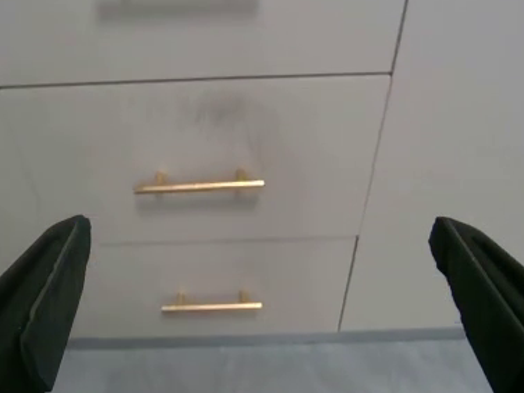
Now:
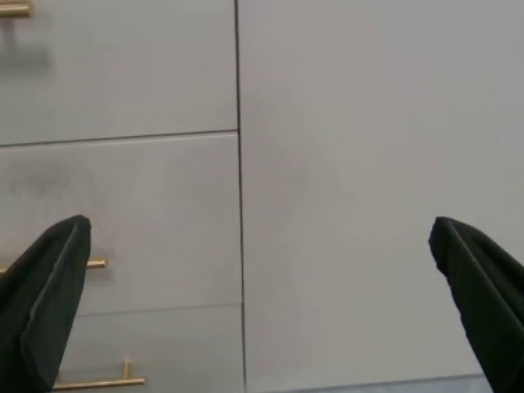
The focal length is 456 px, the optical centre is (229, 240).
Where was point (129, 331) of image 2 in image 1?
[253, 260]
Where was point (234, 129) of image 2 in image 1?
[388, 72]
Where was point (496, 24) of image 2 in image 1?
out of view
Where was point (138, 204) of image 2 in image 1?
[293, 136]
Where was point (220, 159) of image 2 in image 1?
[369, 96]
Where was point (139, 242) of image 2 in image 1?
[285, 172]
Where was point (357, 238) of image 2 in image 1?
[467, 176]
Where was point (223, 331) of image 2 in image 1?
[332, 264]
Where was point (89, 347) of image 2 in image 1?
[214, 276]
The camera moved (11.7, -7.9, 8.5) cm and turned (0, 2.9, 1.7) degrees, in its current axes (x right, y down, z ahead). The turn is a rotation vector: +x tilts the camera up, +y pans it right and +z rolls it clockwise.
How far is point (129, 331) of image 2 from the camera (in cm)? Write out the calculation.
Match in image 1: (253, 260)
Lens distortion: small
With the camera's turn undone = (253, 260) rotated by (0, -2.9, -1.7) degrees = (230, 260)
Parallax in x = 230 - 129 = 101 px
Pixels from centre = 230 - 229 = 1 px
Depth = (focal length * move right - pixels from centre * move ahead) / parallax = (456 * 11.7 - 1 * 8.5) / 101 = (5335.2 - 8.5) / 101 = 5326.7 / 101 = 52.7 cm
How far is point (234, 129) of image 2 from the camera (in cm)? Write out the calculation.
Match in image 1: (388, 72)
Lens distortion: small
With the camera's turn undone = (388, 72) rotated by (0, -2.9, -1.7) degrees = (358, 70)
Parallax in x = 358 - 234 = 124 px
Pixels from centre = 358 - 229 = 129 px
Depth = (focal length * move right - pixels from centre * move ahead) / parallax = (456 * 11.7 - 129 * 8.5) / 124 = (5335.2 - 1096.5) / 124 = 4238.7 / 124 = 34.2 cm
